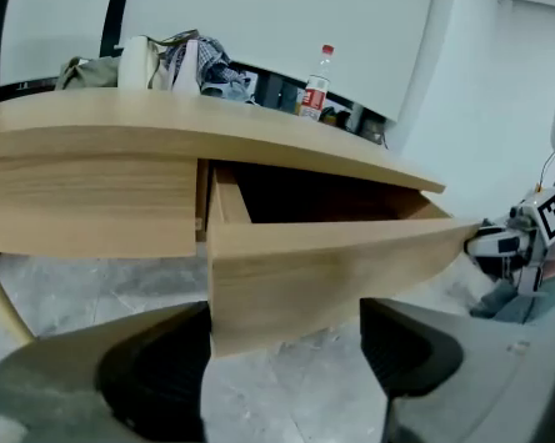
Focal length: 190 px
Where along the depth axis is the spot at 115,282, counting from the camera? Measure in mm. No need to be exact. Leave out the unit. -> 414
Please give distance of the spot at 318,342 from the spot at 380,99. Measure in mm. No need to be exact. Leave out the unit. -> 1321
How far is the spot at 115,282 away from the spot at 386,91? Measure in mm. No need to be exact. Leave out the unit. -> 1595
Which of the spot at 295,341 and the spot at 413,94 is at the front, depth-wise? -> spot at 295,341
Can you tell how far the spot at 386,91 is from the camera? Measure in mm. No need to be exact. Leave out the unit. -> 928
